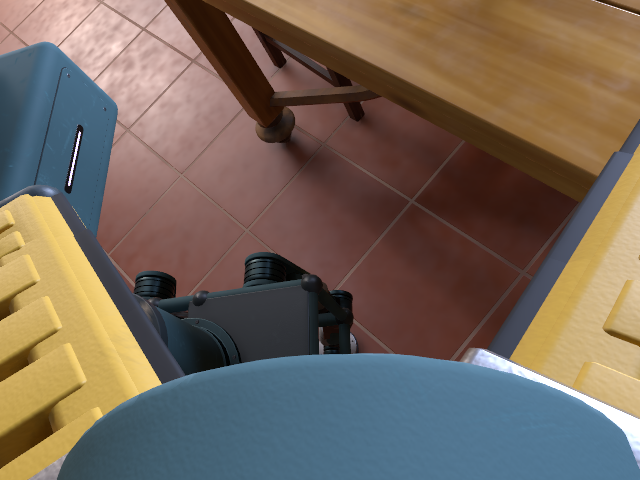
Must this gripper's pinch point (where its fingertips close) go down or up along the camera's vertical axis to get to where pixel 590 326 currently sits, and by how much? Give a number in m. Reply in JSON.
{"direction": "down", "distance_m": 0.019}

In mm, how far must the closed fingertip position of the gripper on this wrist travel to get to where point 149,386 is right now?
60

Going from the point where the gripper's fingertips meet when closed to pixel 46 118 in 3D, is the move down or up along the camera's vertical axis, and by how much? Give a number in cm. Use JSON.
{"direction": "up", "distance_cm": 8.9}

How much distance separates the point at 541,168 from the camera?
588 mm

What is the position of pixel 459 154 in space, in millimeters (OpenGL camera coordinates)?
(355, 217, -1422)

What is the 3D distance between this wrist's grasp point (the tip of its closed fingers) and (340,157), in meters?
1.441

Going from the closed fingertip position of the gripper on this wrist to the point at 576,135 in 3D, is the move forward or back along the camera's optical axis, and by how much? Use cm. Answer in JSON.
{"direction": "forward", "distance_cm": 36.5}

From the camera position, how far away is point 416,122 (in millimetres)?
1505

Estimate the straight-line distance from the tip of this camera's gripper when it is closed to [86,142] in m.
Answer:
0.436

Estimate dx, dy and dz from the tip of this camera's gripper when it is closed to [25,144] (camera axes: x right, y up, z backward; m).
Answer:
(-0.232, 0.064, -0.312)

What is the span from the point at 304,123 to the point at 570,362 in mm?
1613

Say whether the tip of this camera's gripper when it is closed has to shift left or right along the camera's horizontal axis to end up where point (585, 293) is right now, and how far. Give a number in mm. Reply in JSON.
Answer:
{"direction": "right", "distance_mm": 27}

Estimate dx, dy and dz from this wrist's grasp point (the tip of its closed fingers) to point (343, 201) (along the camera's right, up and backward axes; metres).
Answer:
(0.057, 0.093, -1.362)

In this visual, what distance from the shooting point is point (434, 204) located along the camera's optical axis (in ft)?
4.554

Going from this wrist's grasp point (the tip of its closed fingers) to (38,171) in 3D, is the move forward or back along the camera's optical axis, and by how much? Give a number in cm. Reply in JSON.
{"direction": "forward", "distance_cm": 31.6}

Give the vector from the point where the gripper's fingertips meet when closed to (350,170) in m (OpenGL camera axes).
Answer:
(0.077, 0.179, -1.394)

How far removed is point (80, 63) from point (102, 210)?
714mm

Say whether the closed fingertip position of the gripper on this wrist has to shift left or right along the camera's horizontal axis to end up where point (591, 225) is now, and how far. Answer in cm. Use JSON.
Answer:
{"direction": "right", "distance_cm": 3.3}

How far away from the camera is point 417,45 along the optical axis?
582 millimetres

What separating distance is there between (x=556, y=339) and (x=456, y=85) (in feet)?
1.703
